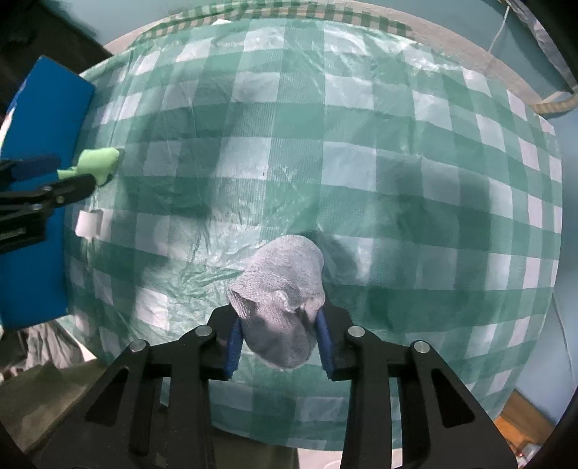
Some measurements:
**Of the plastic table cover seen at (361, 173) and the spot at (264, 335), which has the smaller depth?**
That's the spot at (264, 335).

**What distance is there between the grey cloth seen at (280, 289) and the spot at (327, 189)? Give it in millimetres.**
It comes to 71 mm.

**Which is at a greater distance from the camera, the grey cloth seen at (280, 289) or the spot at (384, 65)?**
The more distant is the spot at (384, 65).

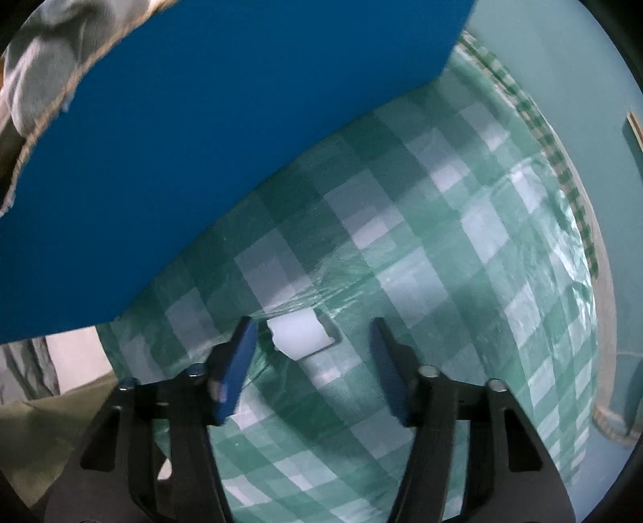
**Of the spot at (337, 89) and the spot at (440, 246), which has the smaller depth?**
That's the spot at (337, 89).

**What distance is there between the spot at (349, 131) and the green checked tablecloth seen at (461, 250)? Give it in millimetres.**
It comes to 98 mm.

